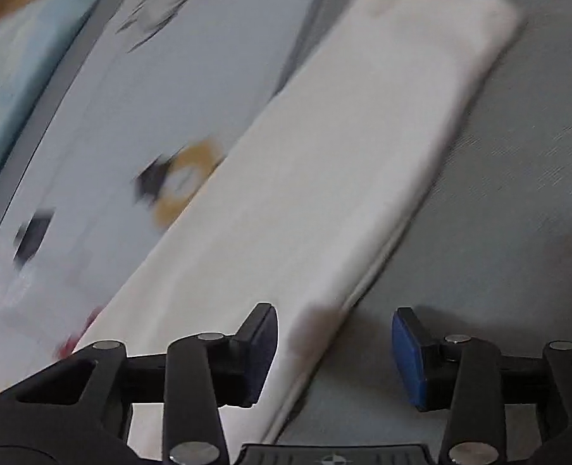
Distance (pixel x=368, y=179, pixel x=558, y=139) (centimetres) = 8
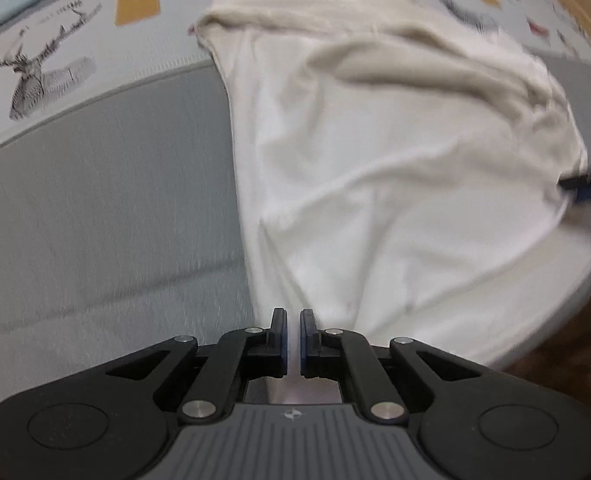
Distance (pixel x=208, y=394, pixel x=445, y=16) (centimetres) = 54
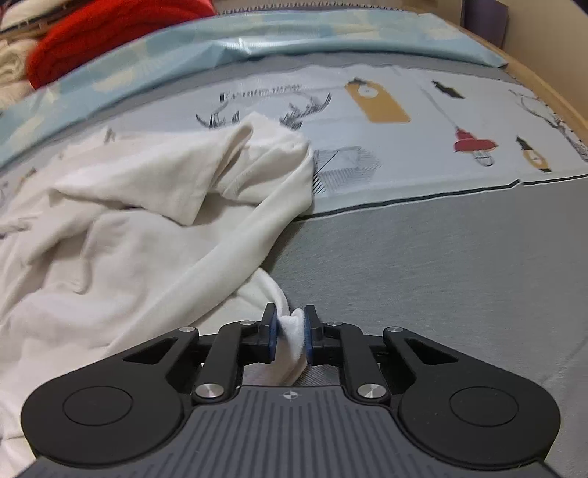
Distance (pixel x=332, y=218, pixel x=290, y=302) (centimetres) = 8
